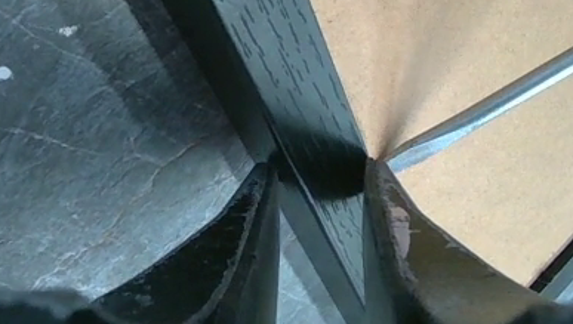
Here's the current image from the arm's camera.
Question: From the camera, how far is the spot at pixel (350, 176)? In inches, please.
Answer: 5.8

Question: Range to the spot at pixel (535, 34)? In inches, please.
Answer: 6.8

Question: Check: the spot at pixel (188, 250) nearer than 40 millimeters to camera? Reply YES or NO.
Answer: NO

